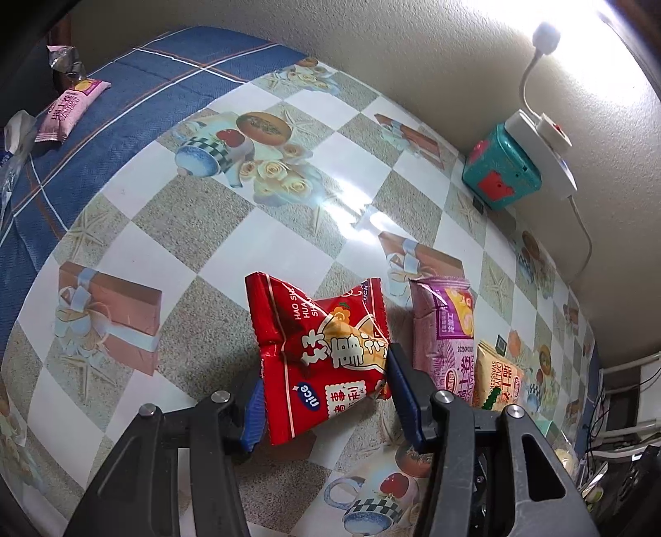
Question: How far is the checked tablecloth located at 173,215 from where the picture was taken? [centimeters]
Answer: 13.8

Question: Along the viewing direction, how far away is the red snack packet located at 322,355? [centimeters]
Answer: 9.8

Question: Tell me the distance from the viewpoint to the point at 260,375. [centimeters]
Answer: 9.0

Question: Please tell me the depth of the point at 211,449 as seen from the camera. [centimeters]
Answer: 5.1

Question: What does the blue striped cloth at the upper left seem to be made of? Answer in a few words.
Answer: Woven fabric

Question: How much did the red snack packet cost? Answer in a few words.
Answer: Can't tell from the photo

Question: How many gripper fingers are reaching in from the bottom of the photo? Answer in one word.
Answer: Two

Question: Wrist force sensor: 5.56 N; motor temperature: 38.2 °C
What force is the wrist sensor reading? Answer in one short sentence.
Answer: The wrist force sensor reads 5.56 N.

